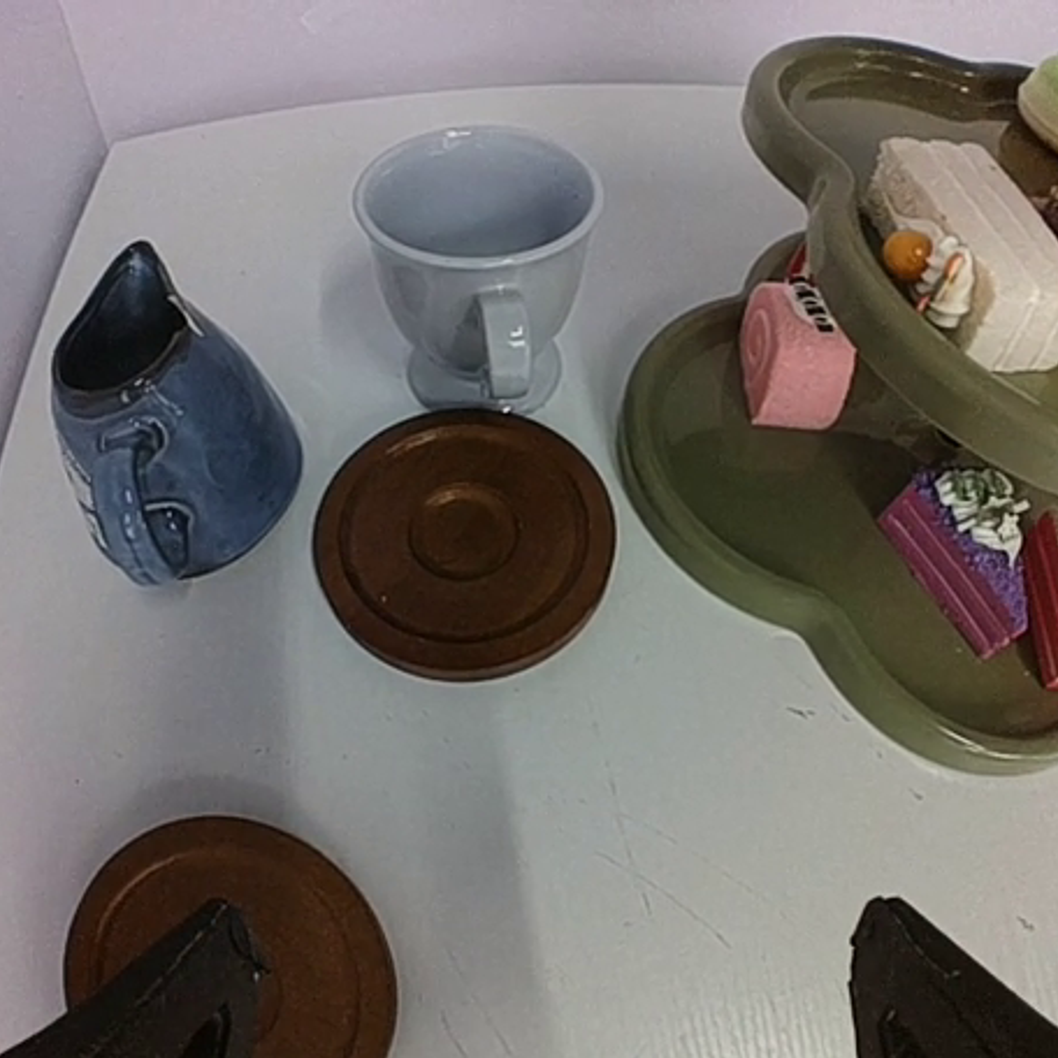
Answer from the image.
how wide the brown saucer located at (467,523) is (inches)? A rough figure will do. 4 inches
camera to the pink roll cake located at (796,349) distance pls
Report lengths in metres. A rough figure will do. 0.30 metres
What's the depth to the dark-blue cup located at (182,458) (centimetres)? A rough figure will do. 24 centimetres
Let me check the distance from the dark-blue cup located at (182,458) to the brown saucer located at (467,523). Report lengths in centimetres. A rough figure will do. 11 centimetres
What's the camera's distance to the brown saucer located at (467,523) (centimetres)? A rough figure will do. 29 centimetres
